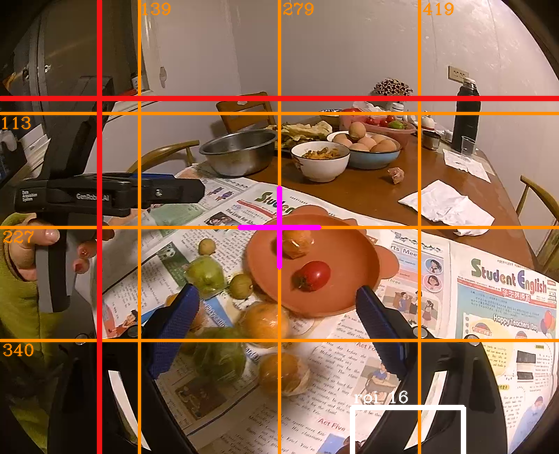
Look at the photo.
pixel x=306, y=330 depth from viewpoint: 0.19 meters
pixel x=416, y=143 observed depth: 0.59 meters
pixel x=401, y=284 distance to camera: 0.21 meters
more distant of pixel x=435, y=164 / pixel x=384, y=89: pixel x=384, y=89
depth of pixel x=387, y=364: 0.07 meters
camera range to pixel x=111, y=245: 0.32 meters
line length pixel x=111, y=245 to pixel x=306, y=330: 0.38 meters
